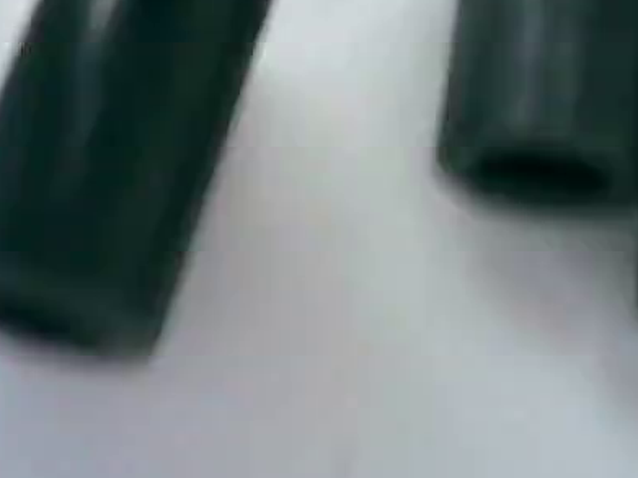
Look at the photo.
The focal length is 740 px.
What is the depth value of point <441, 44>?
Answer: The distance from the camera to point <441, 44> is 14.3 centimetres.
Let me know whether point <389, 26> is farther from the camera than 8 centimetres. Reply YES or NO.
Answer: YES
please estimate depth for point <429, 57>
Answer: Looking through the camera, point <429, 57> is about 14.3 centimetres away.
